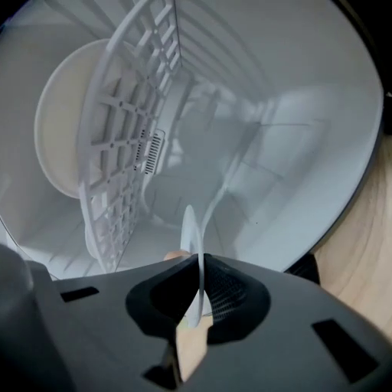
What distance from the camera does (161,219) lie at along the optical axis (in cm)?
29.7

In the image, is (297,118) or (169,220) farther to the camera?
(169,220)

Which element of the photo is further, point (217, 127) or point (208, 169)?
point (208, 169)

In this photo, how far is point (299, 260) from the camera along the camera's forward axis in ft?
0.217

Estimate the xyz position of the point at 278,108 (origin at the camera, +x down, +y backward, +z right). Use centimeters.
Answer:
(-12.8, -12.0, 11.6)

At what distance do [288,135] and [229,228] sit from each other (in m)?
0.154

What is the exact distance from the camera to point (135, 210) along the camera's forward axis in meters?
0.248

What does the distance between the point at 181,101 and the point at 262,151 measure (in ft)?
0.541

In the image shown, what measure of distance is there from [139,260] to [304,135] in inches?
12.40

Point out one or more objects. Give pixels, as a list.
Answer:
- shelf (124, 115)

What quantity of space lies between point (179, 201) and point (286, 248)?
230mm

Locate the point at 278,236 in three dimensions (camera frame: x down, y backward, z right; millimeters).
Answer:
(38, -88, 75)

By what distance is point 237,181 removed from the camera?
19.7cm

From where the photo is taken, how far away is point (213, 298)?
0.079 meters

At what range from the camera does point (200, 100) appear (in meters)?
0.174

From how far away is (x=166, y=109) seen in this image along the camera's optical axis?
0.595 feet

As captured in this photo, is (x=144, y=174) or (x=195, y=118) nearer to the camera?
(x=195, y=118)

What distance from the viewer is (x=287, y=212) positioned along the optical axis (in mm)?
87
